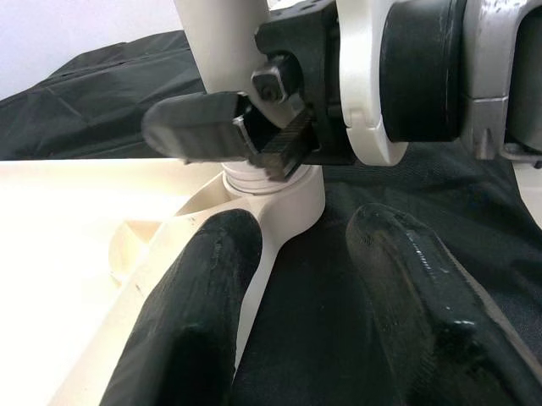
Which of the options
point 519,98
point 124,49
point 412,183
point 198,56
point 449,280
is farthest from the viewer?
point 124,49

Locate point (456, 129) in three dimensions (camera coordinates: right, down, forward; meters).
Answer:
(0.055, -0.023, 0.105)

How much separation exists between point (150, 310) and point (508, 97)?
0.104m

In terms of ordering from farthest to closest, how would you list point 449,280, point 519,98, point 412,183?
point 412,183, point 519,98, point 449,280

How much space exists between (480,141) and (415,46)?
34 millimetres

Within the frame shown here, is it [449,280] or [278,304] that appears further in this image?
[278,304]

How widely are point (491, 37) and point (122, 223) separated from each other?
209 millimetres

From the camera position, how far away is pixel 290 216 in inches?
7.73

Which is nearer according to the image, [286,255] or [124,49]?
[286,255]

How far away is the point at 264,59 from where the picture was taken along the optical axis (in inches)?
5.82

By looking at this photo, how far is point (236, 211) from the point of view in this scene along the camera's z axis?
10.0 centimetres

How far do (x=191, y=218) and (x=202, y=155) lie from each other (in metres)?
0.061

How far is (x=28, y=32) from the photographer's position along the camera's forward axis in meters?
0.515

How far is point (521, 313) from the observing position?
0.517 ft

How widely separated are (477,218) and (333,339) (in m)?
0.114

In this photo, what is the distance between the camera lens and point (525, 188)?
0.209 meters

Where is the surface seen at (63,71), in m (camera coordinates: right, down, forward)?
(-0.349, -0.220, 0.554)

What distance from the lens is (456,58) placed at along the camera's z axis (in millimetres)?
94

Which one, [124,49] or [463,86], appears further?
[124,49]

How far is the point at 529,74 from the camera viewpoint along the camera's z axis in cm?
8.7

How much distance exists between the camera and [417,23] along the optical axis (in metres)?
0.097

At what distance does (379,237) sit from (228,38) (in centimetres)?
10.8

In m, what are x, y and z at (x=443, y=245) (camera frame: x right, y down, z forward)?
(0.035, 0.008, 0.071)
